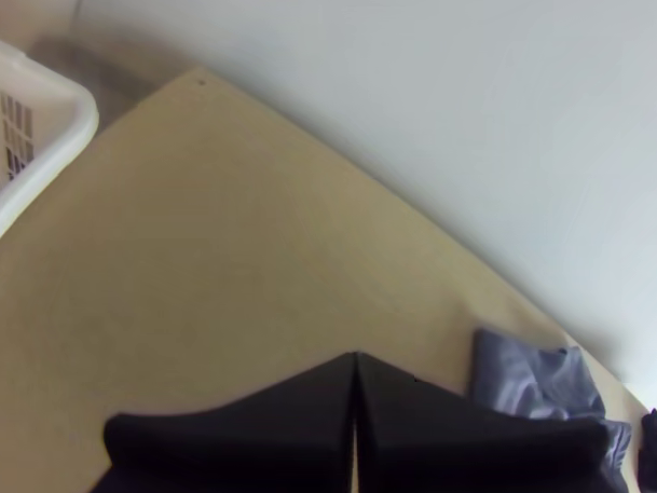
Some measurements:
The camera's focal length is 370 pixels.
Of the white plastic laundry basket at (84, 117) and pixel (252, 149), the one with the larger depth is pixel (252, 149).
In camera coordinates, pixel (320, 11) has a depth of 40.0cm.
Looking at pixel (262, 85) and pixel (219, 91), the one further back is pixel (262, 85).
From where the picture was taken, pixel (641, 203) is about 41.7cm away.
